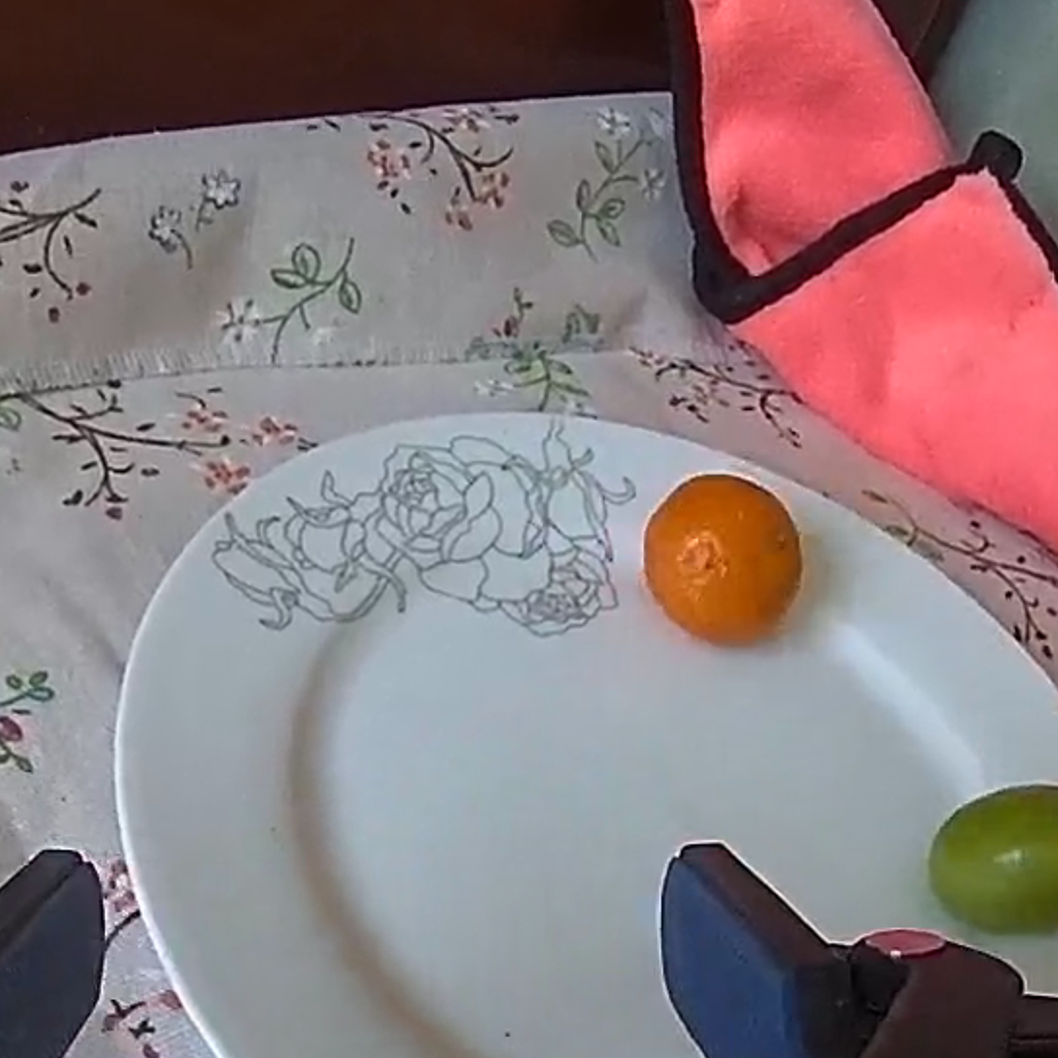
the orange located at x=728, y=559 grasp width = 3 centimeters
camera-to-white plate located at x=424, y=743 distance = 26 centimeters
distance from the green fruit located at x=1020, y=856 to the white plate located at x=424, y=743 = 11 centimeters
